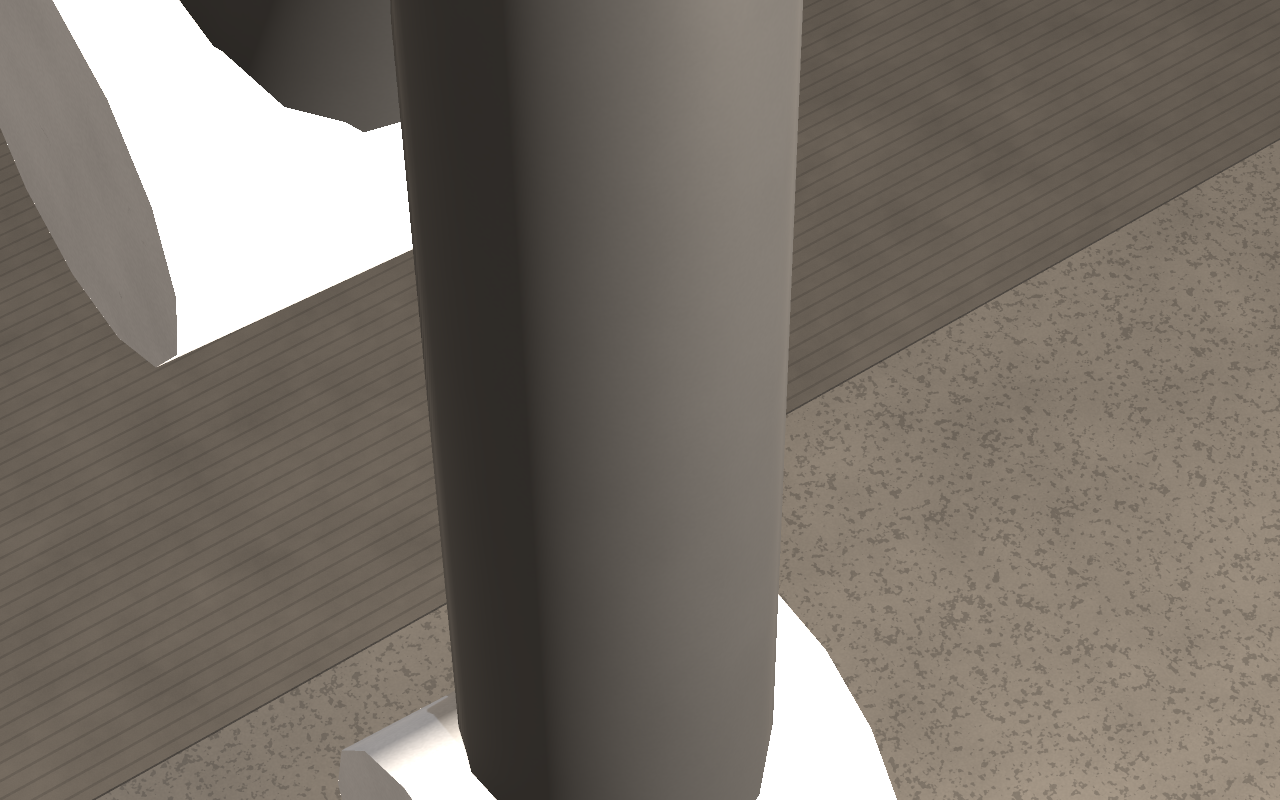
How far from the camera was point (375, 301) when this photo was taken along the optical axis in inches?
84.11

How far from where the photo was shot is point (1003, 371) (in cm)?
96.7

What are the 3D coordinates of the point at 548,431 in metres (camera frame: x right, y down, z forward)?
(-0.015, 0.005, 0.494)

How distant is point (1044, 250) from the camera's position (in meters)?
2.17

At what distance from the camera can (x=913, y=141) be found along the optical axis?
7.366 ft

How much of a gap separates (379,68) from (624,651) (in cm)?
12.3

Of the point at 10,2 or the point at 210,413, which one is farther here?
the point at 210,413

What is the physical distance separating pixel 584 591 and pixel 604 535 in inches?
0.64

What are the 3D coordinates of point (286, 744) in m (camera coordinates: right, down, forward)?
(-0.104, 0.102, 0.871)

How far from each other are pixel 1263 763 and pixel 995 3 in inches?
60.71

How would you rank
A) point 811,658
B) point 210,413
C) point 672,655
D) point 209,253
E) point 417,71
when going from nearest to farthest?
point 417,71, point 209,253, point 672,655, point 811,658, point 210,413

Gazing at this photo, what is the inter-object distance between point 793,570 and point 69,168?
1.418 ft

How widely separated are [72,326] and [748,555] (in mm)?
1640

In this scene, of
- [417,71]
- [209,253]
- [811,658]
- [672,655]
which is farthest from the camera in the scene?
[811,658]

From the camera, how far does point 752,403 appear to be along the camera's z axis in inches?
19.96

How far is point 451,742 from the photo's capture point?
60.6 cm

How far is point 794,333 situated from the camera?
2117 mm

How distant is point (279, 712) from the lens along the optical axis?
0.88 metres

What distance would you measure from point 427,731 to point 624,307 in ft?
0.56

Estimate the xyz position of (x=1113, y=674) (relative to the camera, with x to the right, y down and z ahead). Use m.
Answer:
(0.143, 0.083, 0.888)

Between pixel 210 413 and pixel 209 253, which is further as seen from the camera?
pixel 210 413

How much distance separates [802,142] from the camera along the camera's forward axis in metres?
2.24
